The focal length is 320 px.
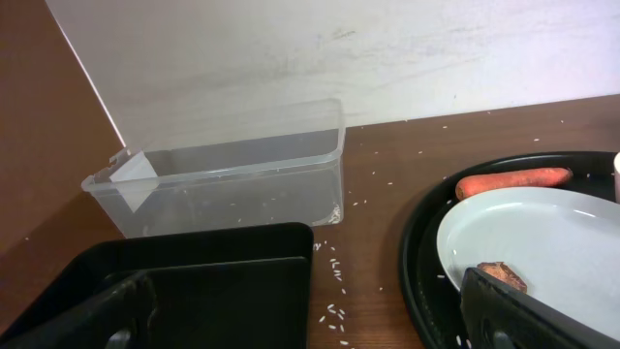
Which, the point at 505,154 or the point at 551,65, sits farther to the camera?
the point at 551,65

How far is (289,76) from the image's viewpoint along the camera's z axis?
588 mm

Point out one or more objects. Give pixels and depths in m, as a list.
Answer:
- plate (552, 237): 0.292 m

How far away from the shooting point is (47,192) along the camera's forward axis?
1.771 ft

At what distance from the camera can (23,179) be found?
1.658ft

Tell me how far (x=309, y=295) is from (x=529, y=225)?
227 mm

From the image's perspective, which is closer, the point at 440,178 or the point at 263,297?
the point at 263,297

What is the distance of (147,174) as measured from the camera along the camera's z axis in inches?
19.13

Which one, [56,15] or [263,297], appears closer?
[263,297]

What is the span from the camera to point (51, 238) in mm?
476

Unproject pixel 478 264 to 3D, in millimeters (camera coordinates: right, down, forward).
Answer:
(152, 81, 283)

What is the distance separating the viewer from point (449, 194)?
0.36 m

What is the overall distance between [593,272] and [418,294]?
0.14 m

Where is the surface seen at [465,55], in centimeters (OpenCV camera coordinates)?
(26.4, -20.4, 53.3)

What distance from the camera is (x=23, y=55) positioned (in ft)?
1.71

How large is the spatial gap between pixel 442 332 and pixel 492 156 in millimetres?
289

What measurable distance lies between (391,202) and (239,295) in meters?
0.21

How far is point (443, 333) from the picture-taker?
0.772 feet
